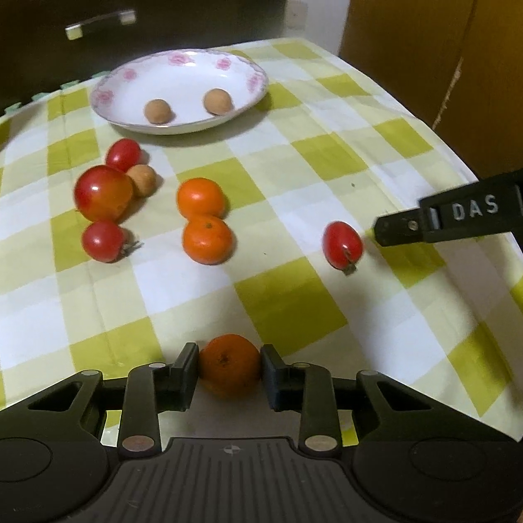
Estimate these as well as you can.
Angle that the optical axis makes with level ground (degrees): 57°
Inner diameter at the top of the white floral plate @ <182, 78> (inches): 6.8 inches
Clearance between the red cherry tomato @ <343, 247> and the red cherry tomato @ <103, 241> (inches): 5.1 inches
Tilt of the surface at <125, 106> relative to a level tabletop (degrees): 17°
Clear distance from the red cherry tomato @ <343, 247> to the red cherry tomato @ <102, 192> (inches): 5.3 inches
